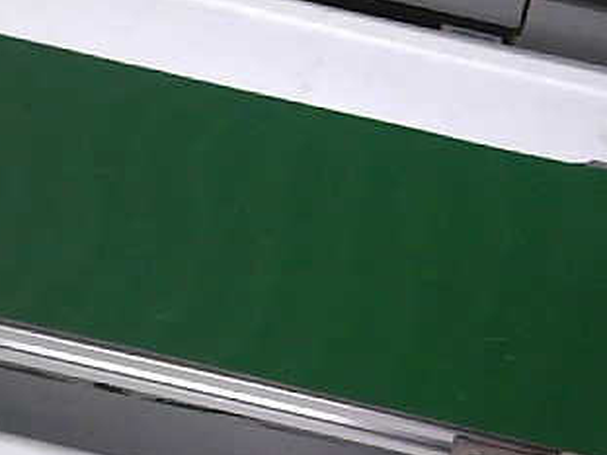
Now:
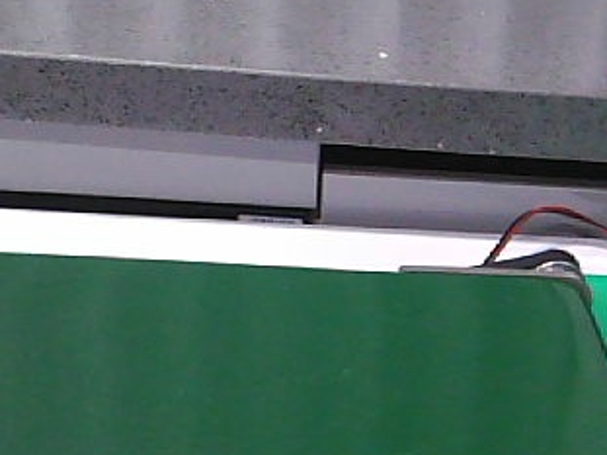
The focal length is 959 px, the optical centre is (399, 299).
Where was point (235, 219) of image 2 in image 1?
[437, 29]
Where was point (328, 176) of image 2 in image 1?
[536, 1]
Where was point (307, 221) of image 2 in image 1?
[506, 41]
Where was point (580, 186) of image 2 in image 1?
out of view
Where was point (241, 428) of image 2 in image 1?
[428, 316]
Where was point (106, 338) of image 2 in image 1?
[323, 200]
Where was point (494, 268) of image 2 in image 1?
out of view
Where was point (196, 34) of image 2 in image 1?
out of view
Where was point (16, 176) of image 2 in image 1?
out of view
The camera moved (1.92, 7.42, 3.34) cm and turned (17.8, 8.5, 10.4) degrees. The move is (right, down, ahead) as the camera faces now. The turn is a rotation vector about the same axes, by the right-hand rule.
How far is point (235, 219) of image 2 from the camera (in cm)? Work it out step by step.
Match in image 1: (437, 29)
Lens distortion: small
Without the rotation = (437, 29) rotated by (-17.8, -8.5, -10.4) degrees = (274, 342)
Parallax in y = 342 - 219 = 123 px
Pixels from centre = 342 - 299 = 43 px
Depth = (focal length * move down - pixels from centre * move ahead) / parallax = (959 * 7.42 - 43 * 3.34) / 123 = (7115.78 - 143.62) / 123 = 6972.16 / 123 = 56.7 cm
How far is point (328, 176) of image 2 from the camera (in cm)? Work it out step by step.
Match in image 1: (536, 1)
Lens distortion: small
Without the rotation = (536, 1) rotated by (-17.8, -8.5, -10.4) degrees = (363, 302)
Parallax in y = 302 - 176 = 126 px
Pixels from centre = 302 - 299 = 3 px
Depth = (focal length * move down - pixels from centre * move ahead) / parallax = (959 * 7.42 - 3 * 3.34) / 126 = (7115.78 - 10.02) / 126 = 7105.76 / 126 = 56.4 cm
